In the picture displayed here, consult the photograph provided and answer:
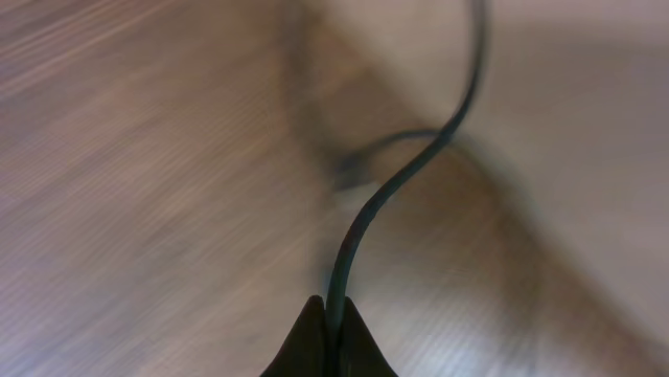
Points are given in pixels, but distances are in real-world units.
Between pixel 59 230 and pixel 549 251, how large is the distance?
26.5 centimetres

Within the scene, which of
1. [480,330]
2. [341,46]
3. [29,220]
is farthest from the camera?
[341,46]

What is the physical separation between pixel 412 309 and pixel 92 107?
0.20m

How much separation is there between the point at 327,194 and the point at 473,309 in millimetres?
103

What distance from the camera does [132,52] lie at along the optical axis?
7.21 inches

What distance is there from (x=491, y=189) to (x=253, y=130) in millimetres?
146

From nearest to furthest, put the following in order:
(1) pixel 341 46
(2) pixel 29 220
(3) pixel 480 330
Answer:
(2) pixel 29 220 < (3) pixel 480 330 < (1) pixel 341 46

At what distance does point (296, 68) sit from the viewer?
7.84 inches

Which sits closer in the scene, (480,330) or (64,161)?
(64,161)

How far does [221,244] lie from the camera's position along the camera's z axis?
0.17m

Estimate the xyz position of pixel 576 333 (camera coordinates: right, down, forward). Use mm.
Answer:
(143, 85, 195)

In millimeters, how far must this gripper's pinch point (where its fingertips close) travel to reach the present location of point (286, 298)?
81

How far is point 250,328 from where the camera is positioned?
0.16m

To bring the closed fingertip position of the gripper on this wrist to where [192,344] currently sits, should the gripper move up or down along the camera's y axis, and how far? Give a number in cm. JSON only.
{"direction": "down", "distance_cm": 3.8}

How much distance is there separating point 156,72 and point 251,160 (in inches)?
2.79

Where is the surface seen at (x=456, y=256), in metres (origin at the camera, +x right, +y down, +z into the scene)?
(0.071, 0.039, 0.192)

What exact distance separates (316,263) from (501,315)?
0.11 m

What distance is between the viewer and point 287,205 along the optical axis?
0.18 metres

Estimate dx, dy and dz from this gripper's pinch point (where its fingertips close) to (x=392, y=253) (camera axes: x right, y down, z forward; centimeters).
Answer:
(3.4, 0.1, 9.0)

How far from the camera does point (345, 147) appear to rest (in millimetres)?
194

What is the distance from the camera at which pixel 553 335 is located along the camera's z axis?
19.2 centimetres

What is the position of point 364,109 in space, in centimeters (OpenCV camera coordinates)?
(2.0, -4.6, 20.1)

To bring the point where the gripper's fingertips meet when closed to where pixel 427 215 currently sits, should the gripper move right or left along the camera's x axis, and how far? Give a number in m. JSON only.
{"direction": "right", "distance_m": 0.055}

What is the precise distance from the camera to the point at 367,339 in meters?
0.07

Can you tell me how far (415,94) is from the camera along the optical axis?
0.21m
